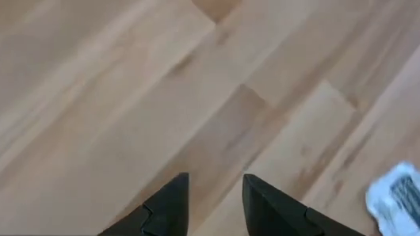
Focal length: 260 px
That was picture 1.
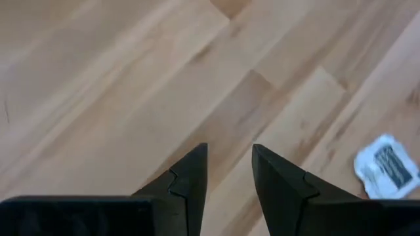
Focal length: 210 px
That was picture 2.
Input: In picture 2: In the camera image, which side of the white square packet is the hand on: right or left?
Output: left
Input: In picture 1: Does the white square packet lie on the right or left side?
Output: right
